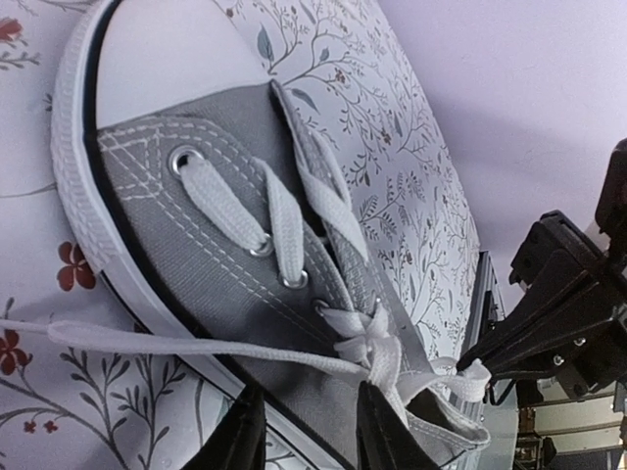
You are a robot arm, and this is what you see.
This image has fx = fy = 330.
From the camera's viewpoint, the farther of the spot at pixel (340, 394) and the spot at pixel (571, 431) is the spot at pixel (571, 431).
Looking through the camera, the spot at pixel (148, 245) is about 8.0 centimetres away.
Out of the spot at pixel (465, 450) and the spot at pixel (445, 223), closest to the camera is the spot at pixel (465, 450).
